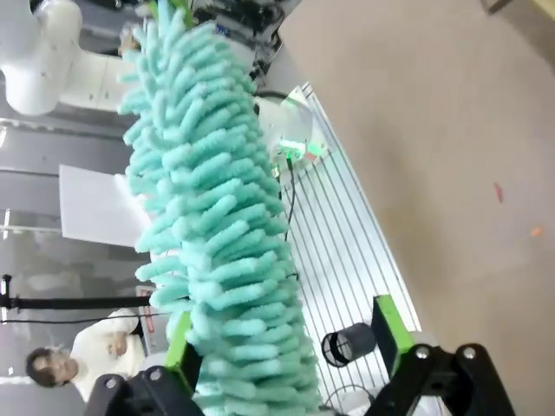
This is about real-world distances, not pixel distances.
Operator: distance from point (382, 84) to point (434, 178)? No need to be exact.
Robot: Just about 20 cm.
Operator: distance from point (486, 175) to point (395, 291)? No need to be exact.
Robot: Just about 34 cm.
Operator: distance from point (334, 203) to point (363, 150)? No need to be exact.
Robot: Just about 24 cm.
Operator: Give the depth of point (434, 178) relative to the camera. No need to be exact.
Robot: Somewhere near 44 cm.
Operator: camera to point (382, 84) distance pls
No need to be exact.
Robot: 51 cm.
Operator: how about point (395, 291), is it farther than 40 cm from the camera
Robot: yep
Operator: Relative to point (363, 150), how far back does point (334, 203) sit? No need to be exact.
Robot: Looks like 22 cm.
